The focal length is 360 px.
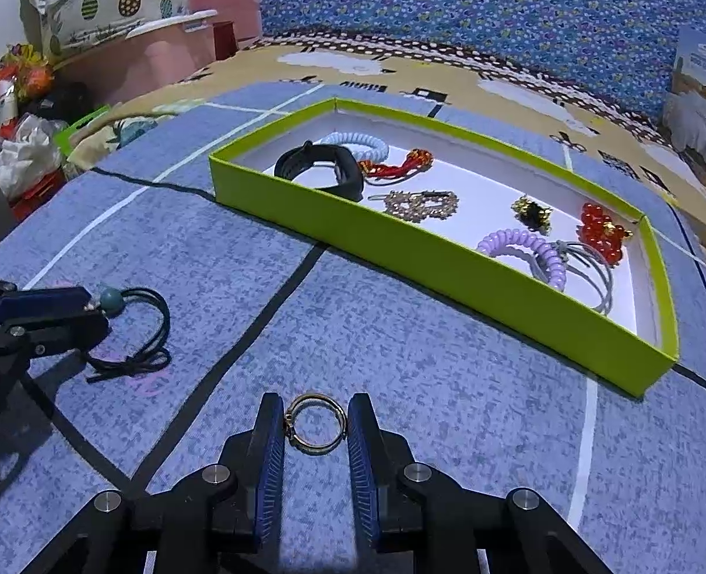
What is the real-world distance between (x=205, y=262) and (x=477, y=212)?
6.76 inches

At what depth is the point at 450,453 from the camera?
0.390 feet

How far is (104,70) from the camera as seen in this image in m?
0.76

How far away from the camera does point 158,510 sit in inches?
2.34

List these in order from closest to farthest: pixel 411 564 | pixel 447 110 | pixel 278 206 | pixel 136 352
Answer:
pixel 411 564 < pixel 136 352 < pixel 278 206 < pixel 447 110

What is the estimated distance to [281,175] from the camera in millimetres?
223

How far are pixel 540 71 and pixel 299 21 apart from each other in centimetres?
95.5

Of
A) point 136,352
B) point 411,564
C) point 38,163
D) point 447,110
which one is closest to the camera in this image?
point 411,564

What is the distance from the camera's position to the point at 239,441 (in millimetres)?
90

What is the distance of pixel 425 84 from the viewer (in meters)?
0.72

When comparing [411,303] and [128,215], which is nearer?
[411,303]

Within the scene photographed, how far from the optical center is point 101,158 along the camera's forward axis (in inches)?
23.69

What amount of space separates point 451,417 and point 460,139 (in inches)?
8.56

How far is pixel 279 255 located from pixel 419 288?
0.242 feet

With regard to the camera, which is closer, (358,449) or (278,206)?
(358,449)

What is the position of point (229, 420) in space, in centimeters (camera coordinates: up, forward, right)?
(-4.9, 12.1, -4.5)

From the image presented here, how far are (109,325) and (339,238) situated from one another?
12.5cm

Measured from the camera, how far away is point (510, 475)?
11.2cm

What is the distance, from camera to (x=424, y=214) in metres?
0.21

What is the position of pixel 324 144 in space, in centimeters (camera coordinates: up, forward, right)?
(10.1, 24.1, -1.8)

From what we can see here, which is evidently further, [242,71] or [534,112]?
[242,71]

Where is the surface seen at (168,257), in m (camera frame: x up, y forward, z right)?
(0.018, 0.181, -0.102)

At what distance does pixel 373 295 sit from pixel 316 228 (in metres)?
0.05
